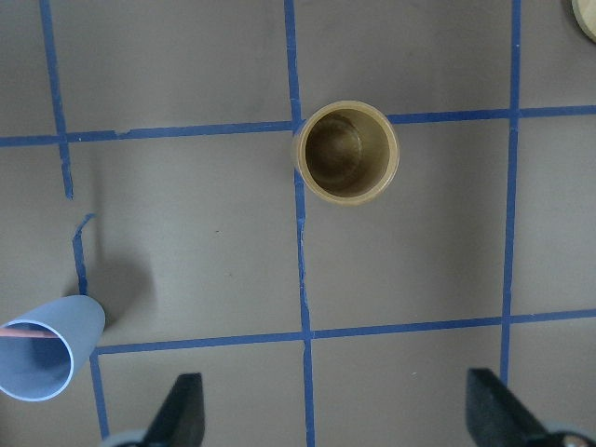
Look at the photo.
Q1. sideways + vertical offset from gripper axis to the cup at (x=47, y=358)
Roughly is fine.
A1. Left: 11 in, down: 4 in.

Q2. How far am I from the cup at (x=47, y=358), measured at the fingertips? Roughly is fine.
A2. Approx. 16 in.

